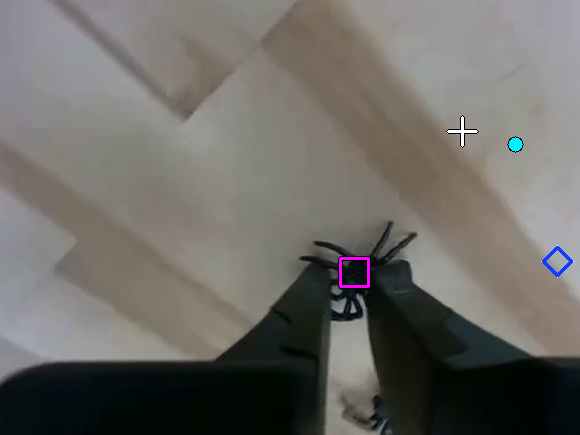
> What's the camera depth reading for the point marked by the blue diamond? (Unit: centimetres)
10.6
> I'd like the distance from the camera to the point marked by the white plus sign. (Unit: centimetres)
9.2
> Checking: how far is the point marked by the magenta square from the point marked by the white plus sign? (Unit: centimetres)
4.5
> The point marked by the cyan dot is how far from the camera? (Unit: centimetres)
9.2
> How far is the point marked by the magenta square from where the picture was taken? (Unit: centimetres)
10.7
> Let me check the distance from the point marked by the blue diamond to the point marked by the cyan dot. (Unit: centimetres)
3.9
